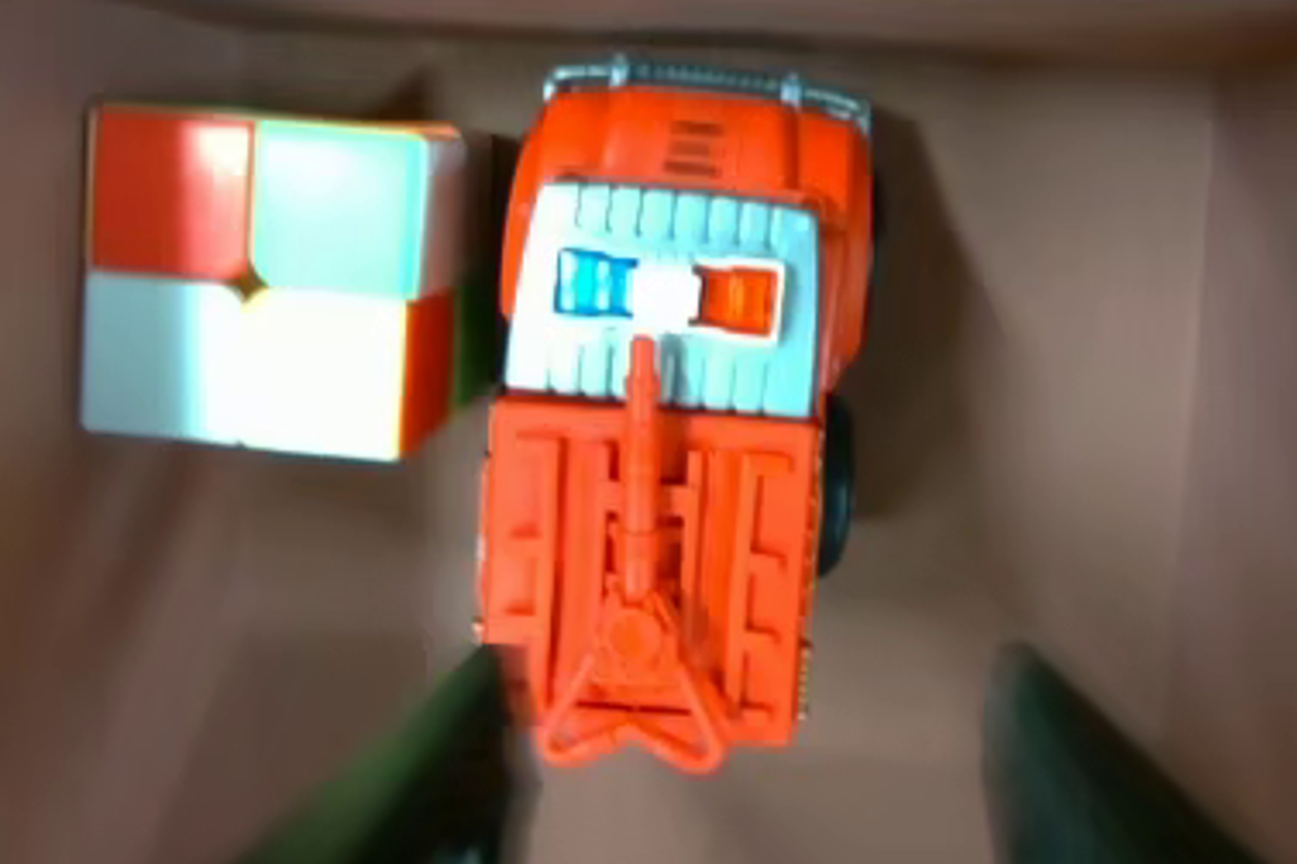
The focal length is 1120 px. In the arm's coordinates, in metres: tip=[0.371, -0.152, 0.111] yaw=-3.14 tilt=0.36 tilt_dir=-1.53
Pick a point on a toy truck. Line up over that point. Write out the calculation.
Toy truck: pixel (669, 476)
Where the gripper would land: (763, 535)
Error right in the picture ~ -0.012 m
Error up in the picture ~ 0.007 m
Picture right, in the arm's axes = (cos(yaw), sin(yaw)) = (cos(-3.14), sin(-3.14)) = (-1.000, -0.002)
Picture up, in the arm's axes = (-sin(yaw), cos(yaw)) = (0.002, -1.000)
Move = error right * picture right + error up * picture up = -0.012 * (-1.000, -0.002) + 0.007 * (0.002, -1.000) = (0.012, -0.007) m
Target = tip + move = (0.371, -0.152) + (0.012, -0.007) = (0.383, -0.159) m
Distance to move = sqrt(0.012**2 + (-0.007)**2) = 0.014 m
Lined up already (within 0.02 m)? 0.014 < 0.02, so yes
